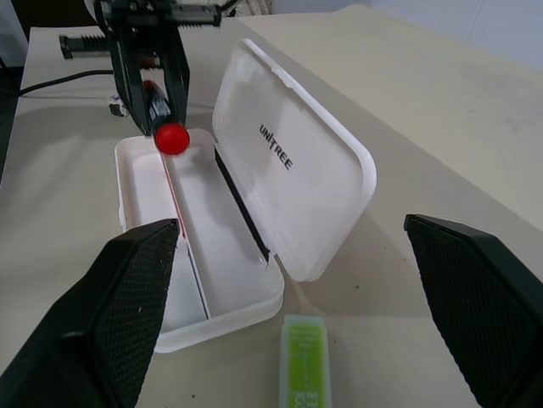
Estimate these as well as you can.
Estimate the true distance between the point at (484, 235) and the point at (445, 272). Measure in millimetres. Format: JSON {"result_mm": 13}
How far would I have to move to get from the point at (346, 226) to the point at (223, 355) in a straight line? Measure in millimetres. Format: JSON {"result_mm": 99}
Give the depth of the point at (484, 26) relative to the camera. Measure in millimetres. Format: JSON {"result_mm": 603}
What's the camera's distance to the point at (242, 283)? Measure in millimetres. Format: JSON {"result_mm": 220}
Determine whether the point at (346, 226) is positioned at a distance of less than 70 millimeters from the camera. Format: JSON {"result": false}
